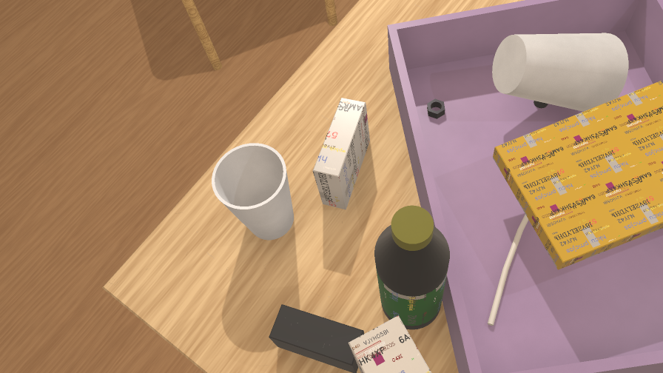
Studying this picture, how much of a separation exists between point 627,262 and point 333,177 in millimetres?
301

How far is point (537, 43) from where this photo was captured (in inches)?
21.35

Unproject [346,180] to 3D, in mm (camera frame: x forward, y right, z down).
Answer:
(572, 16, -7)

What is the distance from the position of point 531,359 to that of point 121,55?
1.599 meters

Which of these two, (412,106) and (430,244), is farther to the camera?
(412,106)

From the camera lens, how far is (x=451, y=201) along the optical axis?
1.925ft

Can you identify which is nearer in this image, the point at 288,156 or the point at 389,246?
the point at 389,246

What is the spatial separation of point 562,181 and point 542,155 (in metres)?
0.032

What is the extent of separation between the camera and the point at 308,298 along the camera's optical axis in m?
0.558

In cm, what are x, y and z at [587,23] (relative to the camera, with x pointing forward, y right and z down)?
(64.8, 30.6, -19.4)

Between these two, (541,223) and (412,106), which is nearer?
(541,223)

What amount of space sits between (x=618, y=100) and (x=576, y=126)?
0.165ft

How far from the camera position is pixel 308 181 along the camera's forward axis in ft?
2.048

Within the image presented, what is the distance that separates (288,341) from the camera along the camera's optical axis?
0.496 meters

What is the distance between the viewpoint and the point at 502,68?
574 millimetres

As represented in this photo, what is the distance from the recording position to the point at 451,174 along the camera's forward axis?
603 mm

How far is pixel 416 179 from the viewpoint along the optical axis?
0.592 meters

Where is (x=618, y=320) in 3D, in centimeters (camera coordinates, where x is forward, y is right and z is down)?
(50.8, 26.8, 12.5)

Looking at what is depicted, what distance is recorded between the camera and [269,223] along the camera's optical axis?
21.64 inches

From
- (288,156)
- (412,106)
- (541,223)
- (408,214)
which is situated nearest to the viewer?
(408,214)

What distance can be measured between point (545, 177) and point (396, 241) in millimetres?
201

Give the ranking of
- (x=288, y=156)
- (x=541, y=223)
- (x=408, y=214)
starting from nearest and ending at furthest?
(x=408, y=214) → (x=541, y=223) → (x=288, y=156)

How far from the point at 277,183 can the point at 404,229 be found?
228 millimetres
